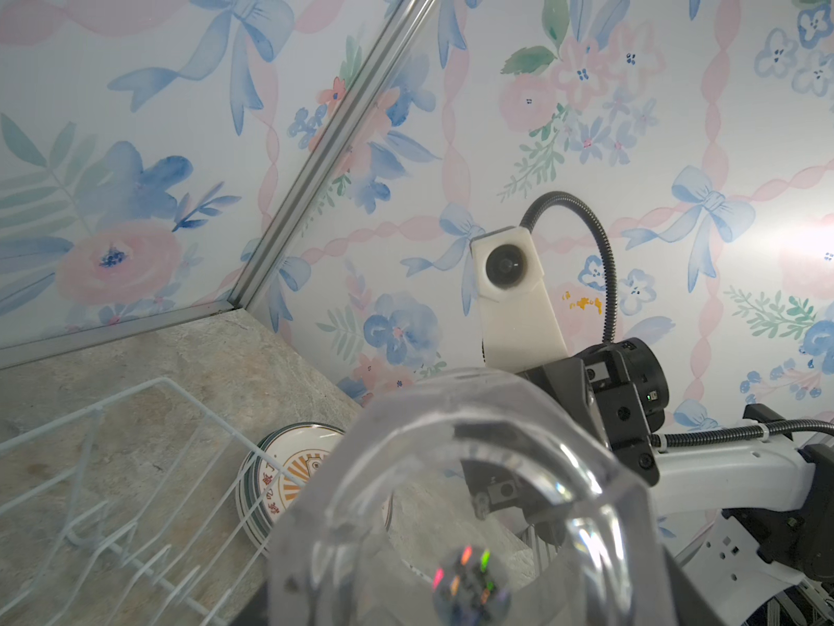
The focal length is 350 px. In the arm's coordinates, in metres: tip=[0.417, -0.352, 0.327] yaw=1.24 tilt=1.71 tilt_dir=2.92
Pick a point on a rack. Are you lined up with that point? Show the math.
Rack: at (105, 546)
Where the gripper would land if lowered vertically: below the picture
Error right in the picture: about -0.131 m
Error up in the picture: about 0.152 m
Picture right, in the arm's axes = (cos(yaw), sin(yaw)) = (cos(1.24), sin(1.24)) = (0.325, 0.946)
Picture up, in the arm's axes = (-sin(yaw), cos(yaw)) = (-0.946, 0.325)
Move = error right * picture right + error up * picture up = -0.131 * (0.325, 0.946) + 0.152 * (-0.946, 0.325) = (-0.186, -0.075) m
New position = tip + move = (0.417, -0.352) + (-0.186, -0.075) = (0.231, -0.427) m
Length of the move = sqrt((-0.186)^2 + (-0.075)^2) = 0.201 m
Lined up (within 0.02 m)? 0.201 >= 0.02, so no
